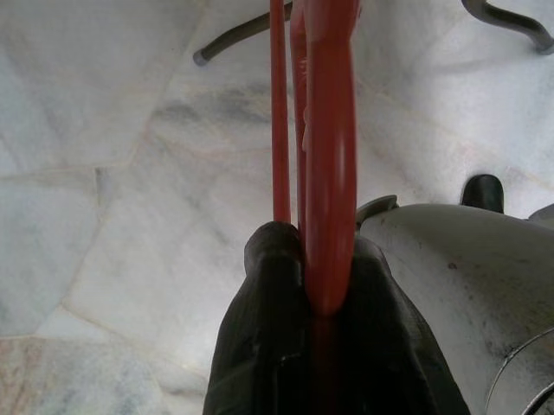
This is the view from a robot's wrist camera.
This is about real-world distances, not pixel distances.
(1) Please compute the straight-line distance between the spot at pixel (521,48) and the spot at pixel (494,320). A rough figure will do. Tell me briefly.
Solution: ~0.66 m
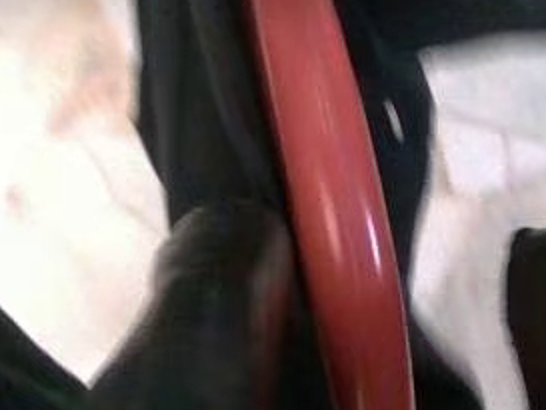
(2) Please compute the straight-line distance between the spot at pixel (273,271) and the spot at pixel (5,161). A rough figure will do. Tell me briefly.
Solution: ~0.94 m
